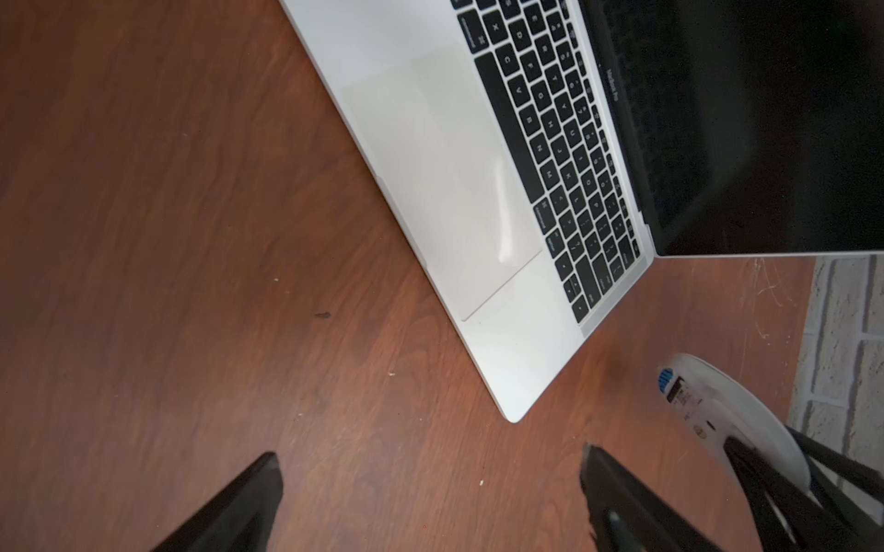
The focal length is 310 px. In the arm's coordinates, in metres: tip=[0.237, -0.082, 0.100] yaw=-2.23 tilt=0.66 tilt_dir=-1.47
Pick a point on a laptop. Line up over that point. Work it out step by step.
Laptop: pixel (578, 139)
Going straight down, the gripper lands at: (357, 375)
Gap right in the picture ~ 0.171 m
Gap up in the picture ~ 0.150 m
Picture right, in the arm's axes = (cos(yaw), sin(yaw)) = (cos(-2.23), sin(-2.23)) = (-0.612, -0.790)
Picture up, in the arm's axes = (-sin(yaw), cos(yaw)) = (0.790, -0.612)
Move = gap right * picture right + gap up * picture up = 0.171 * (-0.612, -0.790) + 0.150 * (0.790, -0.612) = (0.014, -0.227) m
Goal = tip + move = (0.237, -0.082) + (0.014, -0.227) = (0.251, -0.309) m
Distance to move = sqrt(0.014**2 + (-0.227)**2) = 0.227 m
Already lined up (within 0.02 m)? 0.227 >= 0.02, so no
